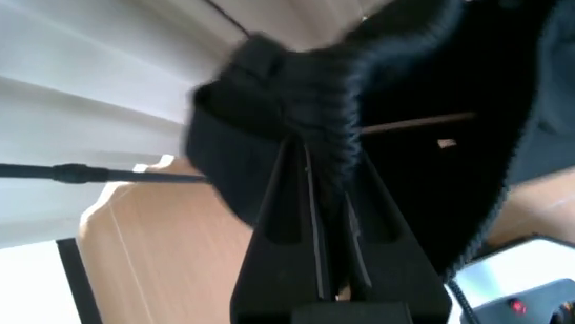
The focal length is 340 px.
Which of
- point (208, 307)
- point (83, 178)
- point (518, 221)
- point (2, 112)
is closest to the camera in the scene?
point (83, 178)

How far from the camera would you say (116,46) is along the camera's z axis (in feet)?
2.617

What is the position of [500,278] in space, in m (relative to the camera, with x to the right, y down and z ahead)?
(0.526, 0.286, 0.840)

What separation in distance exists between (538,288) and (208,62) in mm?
1038

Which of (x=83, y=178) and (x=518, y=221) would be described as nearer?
(x=83, y=178)

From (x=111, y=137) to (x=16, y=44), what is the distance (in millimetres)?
483

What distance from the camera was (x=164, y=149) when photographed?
54.53 inches

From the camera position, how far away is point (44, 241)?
5.211ft

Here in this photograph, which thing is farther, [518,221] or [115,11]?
[518,221]

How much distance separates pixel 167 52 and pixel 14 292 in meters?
1.153

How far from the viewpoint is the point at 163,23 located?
798mm

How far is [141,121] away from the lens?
1135 millimetres

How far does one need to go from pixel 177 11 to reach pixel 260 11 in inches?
9.15

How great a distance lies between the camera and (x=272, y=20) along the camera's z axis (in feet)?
3.203

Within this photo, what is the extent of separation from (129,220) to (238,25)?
1.174 m

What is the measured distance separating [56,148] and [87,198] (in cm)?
54.5

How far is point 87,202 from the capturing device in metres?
1.571

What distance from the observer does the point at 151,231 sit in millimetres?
1601

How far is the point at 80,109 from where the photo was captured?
3.090ft

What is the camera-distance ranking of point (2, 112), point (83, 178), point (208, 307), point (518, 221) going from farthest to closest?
point (208, 307) → point (518, 221) → point (2, 112) → point (83, 178)

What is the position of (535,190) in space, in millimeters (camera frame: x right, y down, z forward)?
(767, 89, 1047)

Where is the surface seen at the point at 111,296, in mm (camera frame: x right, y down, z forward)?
(-825, 630, 1637)

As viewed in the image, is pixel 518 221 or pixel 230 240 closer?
pixel 518 221
